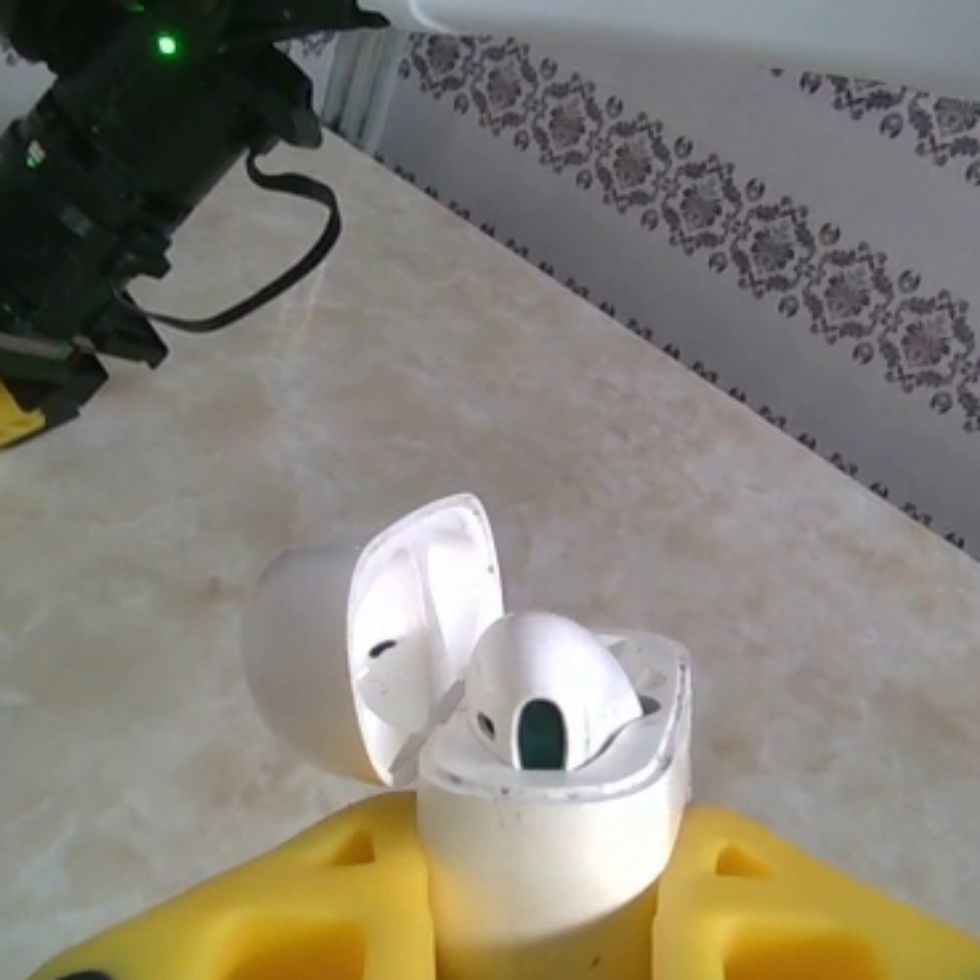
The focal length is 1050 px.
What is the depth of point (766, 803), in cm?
41.3
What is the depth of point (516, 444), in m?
0.55
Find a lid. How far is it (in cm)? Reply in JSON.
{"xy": [359, 638], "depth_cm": 7.8}
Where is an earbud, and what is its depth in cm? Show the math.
Pixel: (548, 697)
Edges: (487, 629), (596, 752)
Span in the image = sqrt((596 - 487)^2 + (752 - 629)^2) = 164 px
Real span ≈ 1.3 cm
Depth = focal length * real span / span in the image = 1050 * 1.3 / 164 = 8.3 cm
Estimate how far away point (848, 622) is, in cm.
52.8
